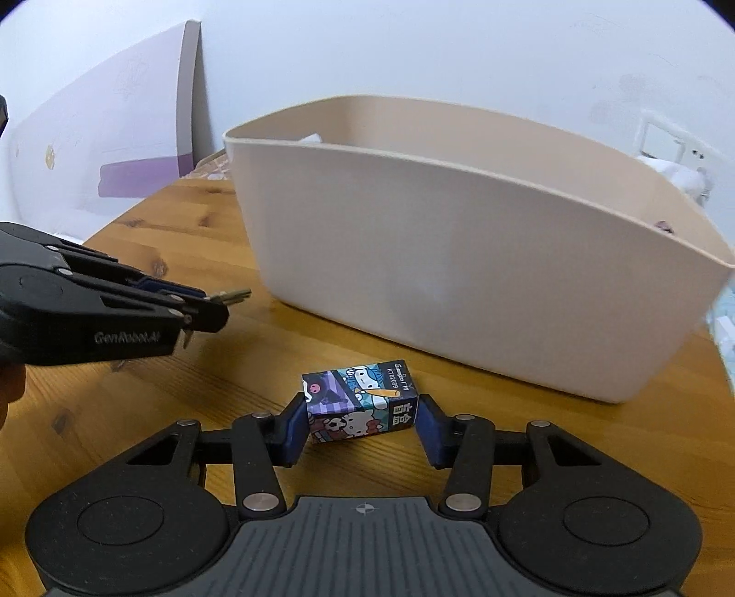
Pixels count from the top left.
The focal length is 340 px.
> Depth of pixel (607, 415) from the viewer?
16.8 centimeters
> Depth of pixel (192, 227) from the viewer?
32.5 centimeters
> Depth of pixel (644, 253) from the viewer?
9.7 centimeters
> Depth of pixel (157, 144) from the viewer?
53.4 centimeters
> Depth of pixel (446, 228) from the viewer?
12.9 centimeters
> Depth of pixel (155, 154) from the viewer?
54.7 centimeters
